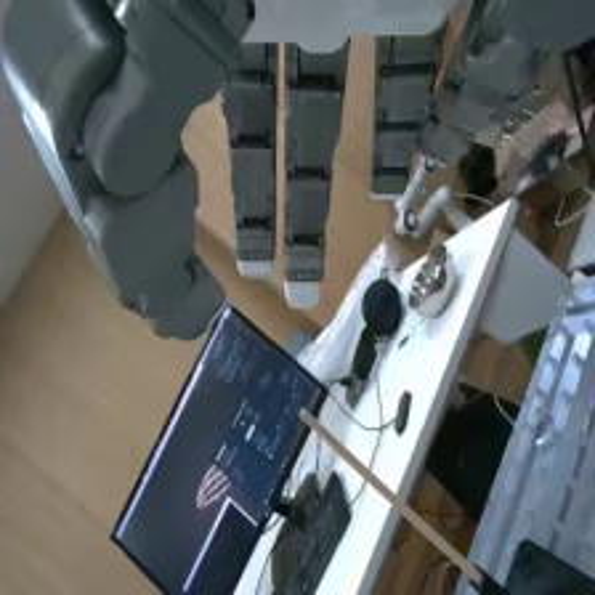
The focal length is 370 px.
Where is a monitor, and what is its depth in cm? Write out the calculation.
Location: (221, 458)
Edge pixels: (162, 433), (279, 489)
Apparent size = √((279 - 162)² + (489 - 433)²) = 130 px
Real size ≈ 32.4 cm
Depth = focal length × real size / apparent size = 370 × 32.4 / 130 = 92.2 cm
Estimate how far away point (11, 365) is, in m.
2.472
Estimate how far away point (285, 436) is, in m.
0.922
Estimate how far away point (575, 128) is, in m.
1.681
